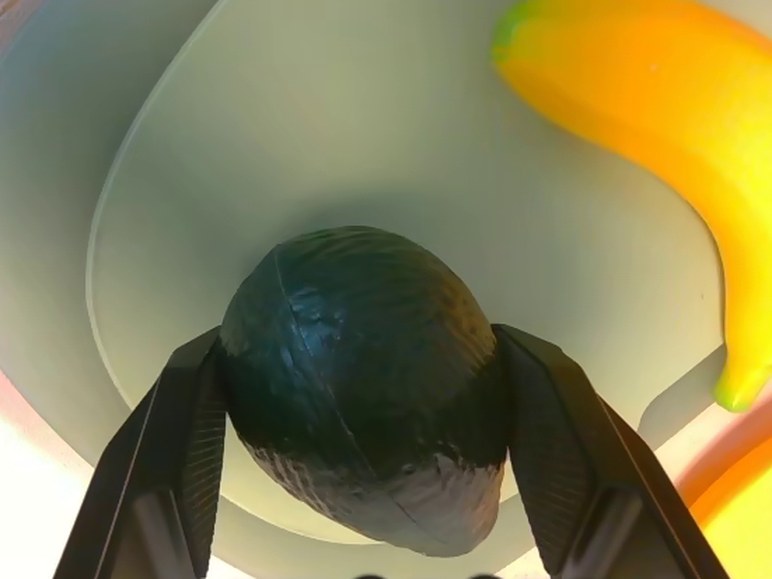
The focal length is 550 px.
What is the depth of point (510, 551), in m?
0.173
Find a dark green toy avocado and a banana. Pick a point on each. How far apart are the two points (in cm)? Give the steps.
Dark green toy avocado: pixel (362, 368), depth ≈ 9.4 cm
Banana: pixel (629, 65), depth ≈ 12.0 cm
Gap in the image plane ≈ 8.8 cm
Depth gap = 12.0 - 9.4 = 2.6 cm
Total distance = sqrt(gap in the image plane^2 + depth gap^2) = sqrt(8.8^2 + 2.6^2) = 9.2 cm
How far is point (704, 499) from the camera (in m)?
0.192
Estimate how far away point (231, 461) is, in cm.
15.0
